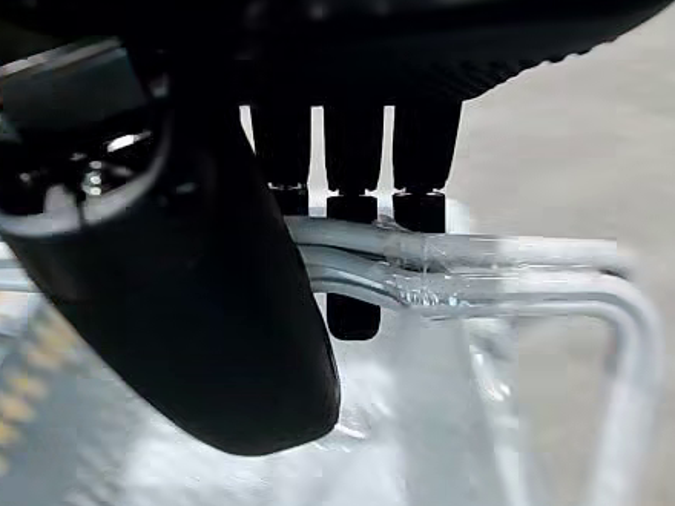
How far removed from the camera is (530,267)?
99 millimetres

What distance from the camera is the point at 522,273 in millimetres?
98

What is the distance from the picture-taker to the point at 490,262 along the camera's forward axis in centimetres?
9.8

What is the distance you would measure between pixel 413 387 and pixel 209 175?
28.4 centimetres

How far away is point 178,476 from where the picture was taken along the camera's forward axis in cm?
29.0

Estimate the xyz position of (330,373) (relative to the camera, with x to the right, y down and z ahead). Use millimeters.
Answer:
(-1, 23, 87)

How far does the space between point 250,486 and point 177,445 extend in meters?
0.055

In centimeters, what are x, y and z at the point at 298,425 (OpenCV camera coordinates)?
(-0.7, 3.1, 8.3)

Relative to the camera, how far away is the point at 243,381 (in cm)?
7.0

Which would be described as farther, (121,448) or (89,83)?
(121,448)

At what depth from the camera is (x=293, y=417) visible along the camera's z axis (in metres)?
0.081

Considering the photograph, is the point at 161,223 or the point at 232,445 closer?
the point at 161,223

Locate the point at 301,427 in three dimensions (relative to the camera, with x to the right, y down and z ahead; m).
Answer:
(-0.007, 0.032, 0.084)

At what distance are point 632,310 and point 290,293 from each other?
9.0cm

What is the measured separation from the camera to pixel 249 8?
0.168 ft

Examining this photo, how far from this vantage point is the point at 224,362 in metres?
0.066

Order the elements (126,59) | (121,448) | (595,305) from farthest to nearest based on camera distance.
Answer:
(121,448), (595,305), (126,59)

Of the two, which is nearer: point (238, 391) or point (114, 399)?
point (238, 391)

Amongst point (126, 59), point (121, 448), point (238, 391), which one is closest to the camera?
point (126, 59)

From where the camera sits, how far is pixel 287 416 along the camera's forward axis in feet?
0.260

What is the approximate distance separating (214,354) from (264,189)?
0.025 m

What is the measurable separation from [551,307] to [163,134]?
0.279 ft
